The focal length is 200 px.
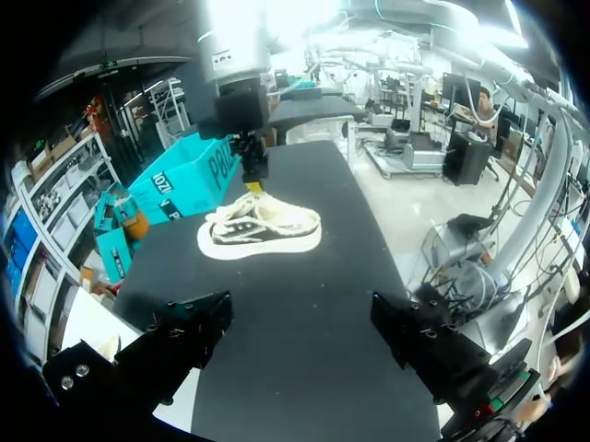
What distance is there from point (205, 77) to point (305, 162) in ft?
1.58

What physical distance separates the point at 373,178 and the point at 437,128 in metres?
2.66

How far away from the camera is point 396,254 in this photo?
3.776ft

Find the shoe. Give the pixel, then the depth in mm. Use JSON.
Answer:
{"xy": [263, 229], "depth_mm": 339}

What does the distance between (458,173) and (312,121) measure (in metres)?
1.63

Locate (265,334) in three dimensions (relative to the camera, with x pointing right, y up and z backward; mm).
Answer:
(-53, -165, -263)

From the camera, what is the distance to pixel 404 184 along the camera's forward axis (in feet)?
5.50

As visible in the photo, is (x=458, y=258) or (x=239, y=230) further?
(x=458, y=258)

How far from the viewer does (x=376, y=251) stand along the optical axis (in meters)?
0.34

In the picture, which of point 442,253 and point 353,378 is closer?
point 353,378

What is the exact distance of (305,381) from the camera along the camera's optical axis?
0.20m

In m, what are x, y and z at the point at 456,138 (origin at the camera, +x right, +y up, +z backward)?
(1.603, 0.911, -1.363)

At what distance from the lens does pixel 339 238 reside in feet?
1.25

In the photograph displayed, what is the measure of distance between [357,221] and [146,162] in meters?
3.86

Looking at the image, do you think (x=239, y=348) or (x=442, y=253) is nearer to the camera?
(x=239, y=348)

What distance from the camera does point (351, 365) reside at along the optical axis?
0.21 metres

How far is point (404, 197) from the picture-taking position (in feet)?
5.06

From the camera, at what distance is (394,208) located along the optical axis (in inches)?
57.60
